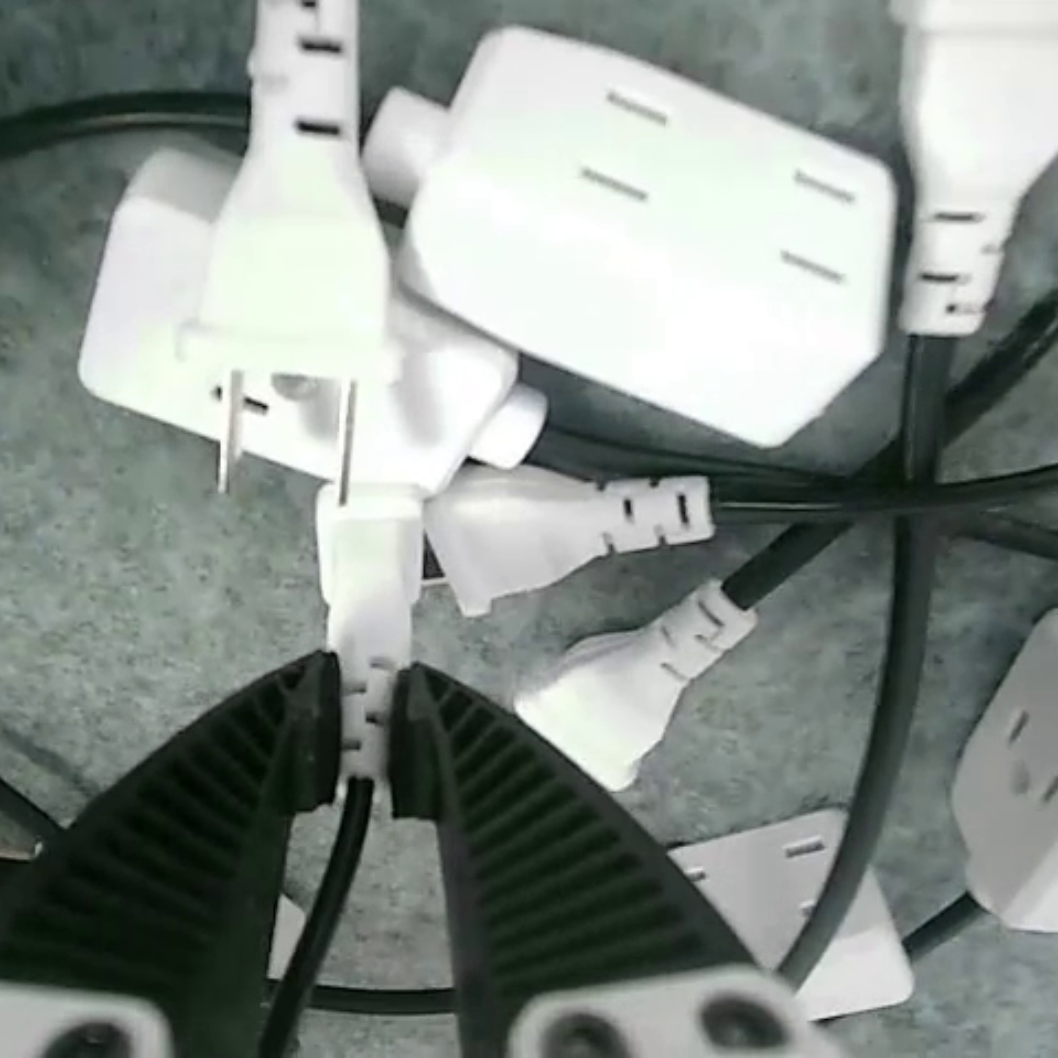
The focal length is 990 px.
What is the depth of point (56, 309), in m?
0.142
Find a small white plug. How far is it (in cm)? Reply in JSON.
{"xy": [371, 565], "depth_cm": 12.9}
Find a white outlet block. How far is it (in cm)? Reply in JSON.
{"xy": [135, 307], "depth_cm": 11.6}
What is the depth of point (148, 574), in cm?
16.8
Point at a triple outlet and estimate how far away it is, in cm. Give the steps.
Position in the image: (664, 219)
Endpoints: (373, 122), (882, 329)
Apparent size = √((882 − 373)² + (329 − 122)²) = 549 px
True size ≈ 5.8 cm
Depth = focal length × true size / apparent size = 990 × 5.8 / 549 = 10.5 cm
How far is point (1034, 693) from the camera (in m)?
0.151
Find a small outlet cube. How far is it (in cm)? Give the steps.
Position in the image: (1045, 774)
Endpoints: (1037, 622), (1037, 931)
Apparent size = 931 − 622 = 309 px
True size ≈ 4.9 cm
Depth = focal length × true size / apparent size = 990 × 4.9 / 309 = 15.7 cm
